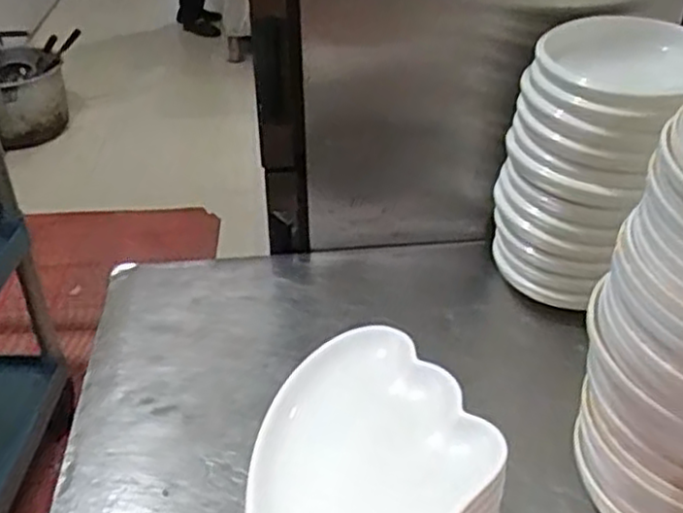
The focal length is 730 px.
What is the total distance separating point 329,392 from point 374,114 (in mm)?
595

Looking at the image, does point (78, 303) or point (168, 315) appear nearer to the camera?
point (168, 315)

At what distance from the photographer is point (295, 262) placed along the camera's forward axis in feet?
3.030

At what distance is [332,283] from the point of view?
889 mm

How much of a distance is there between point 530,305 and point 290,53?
38.6cm

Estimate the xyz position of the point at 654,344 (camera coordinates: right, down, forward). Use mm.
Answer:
(203, 57, 478)

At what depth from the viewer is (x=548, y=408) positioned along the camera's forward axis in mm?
701

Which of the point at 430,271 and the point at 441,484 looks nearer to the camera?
the point at 441,484

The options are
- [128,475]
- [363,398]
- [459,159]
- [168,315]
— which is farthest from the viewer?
[459,159]

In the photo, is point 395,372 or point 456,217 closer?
point 395,372

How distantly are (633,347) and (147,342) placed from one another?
1.639ft

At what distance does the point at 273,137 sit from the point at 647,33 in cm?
42.2

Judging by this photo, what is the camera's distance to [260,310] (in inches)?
32.68

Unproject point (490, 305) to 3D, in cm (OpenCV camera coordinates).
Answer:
(16.8, 5.5, 83.2)

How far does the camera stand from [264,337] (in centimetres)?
79.1

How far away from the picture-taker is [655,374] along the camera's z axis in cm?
48.4

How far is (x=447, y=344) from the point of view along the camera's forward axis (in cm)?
79.7

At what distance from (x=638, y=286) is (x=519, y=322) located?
329 mm

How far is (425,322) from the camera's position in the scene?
822mm

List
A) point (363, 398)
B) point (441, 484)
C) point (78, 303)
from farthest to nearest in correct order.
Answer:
point (78, 303) → point (363, 398) → point (441, 484)

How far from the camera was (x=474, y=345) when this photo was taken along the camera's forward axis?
78.9 centimetres

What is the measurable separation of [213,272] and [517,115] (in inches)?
15.88

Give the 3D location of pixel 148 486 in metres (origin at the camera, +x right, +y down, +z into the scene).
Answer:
(-0.165, 0.196, 0.634)
